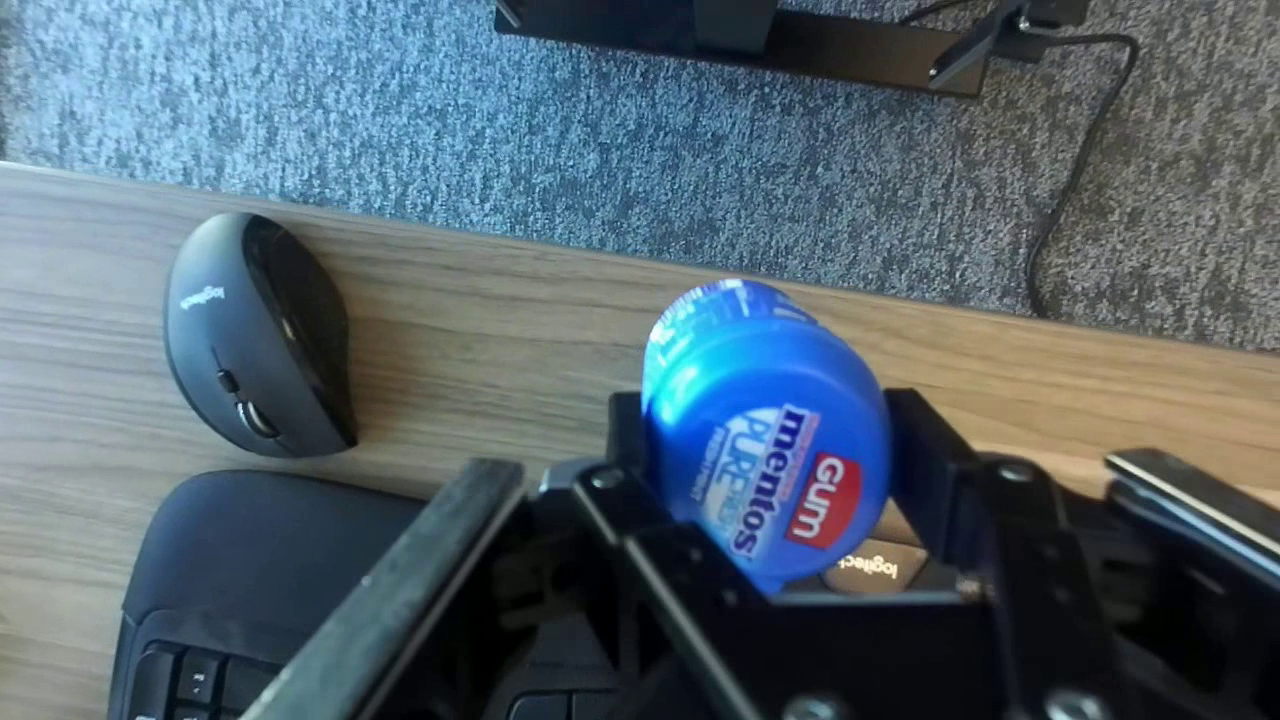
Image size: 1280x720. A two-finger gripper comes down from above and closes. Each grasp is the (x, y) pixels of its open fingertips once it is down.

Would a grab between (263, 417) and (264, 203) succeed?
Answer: No

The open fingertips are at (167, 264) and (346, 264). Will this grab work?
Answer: Yes

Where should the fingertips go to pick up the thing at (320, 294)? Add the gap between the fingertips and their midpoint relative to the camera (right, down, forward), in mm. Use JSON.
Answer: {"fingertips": [[159, 294], [358, 268]], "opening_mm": 89, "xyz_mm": [-157, -32, 303]}

